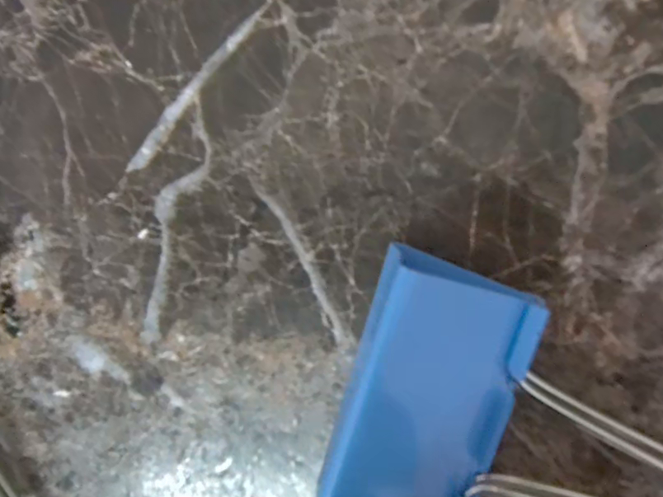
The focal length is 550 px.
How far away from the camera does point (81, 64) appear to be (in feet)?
0.432

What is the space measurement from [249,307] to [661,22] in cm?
9.8

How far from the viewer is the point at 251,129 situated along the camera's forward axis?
0.396 ft

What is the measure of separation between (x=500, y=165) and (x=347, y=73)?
35 mm

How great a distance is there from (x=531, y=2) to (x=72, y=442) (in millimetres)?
134

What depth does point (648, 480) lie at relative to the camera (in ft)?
0.328

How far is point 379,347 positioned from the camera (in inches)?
3.67

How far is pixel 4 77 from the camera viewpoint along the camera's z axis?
138mm

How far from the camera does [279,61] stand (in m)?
0.118

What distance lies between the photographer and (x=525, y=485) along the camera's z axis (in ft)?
0.354

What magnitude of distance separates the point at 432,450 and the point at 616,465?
38mm

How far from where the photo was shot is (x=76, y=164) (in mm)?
134

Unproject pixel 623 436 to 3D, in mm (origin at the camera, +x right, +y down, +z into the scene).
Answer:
(57, 35, 100)

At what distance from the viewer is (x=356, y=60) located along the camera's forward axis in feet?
0.369

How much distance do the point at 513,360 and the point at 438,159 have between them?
3.9cm

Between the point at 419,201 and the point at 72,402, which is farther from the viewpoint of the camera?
the point at 72,402

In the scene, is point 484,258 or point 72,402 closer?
point 484,258

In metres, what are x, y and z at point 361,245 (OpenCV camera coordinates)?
(0.007, -0.001, 0.115)

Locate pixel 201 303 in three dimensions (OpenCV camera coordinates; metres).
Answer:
(-0.027, 0.011, 0.127)

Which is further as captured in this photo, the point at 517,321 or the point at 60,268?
the point at 60,268

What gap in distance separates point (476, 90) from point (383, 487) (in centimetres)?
7.2
